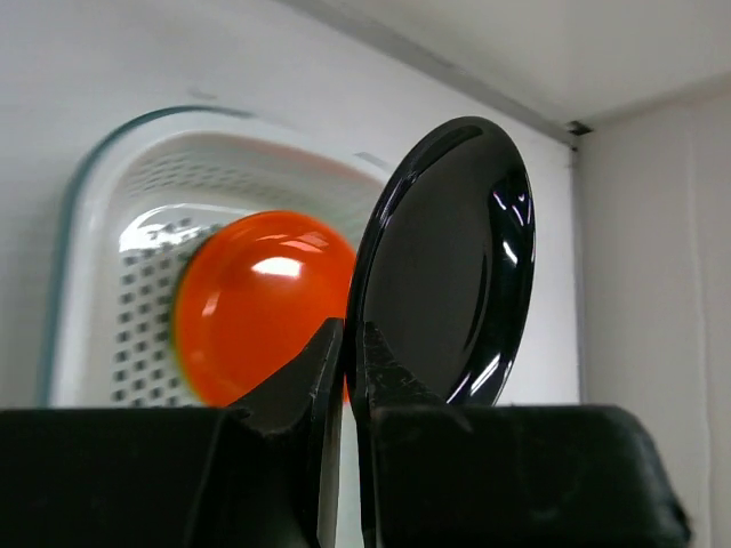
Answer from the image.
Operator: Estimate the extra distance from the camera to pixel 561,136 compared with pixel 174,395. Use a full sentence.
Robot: Pixel 561,136 is farther from the camera than pixel 174,395 by 15.5 inches.
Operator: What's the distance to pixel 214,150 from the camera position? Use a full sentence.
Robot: Along the camera's viewing axis, pixel 214,150 is 9.8 inches out.
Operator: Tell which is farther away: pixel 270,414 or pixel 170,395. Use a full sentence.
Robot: Between pixel 270,414 and pixel 170,395, the object deeper in the scene is pixel 170,395.
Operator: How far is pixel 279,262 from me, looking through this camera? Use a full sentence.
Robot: Pixel 279,262 sits 11.7 inches from the camera.
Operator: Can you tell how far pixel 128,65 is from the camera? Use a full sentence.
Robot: By my estimate, pixel 128,65 is 11.4 inches from the camera.
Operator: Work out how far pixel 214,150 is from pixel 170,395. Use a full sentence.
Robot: Measured point to point, pixel 214,150 and pixel 170,395 are 6.2 inches apart.
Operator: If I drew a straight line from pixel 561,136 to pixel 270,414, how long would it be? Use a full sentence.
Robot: The distance from pixel 561,136 to pixel 270,414 is 28.6 inches.
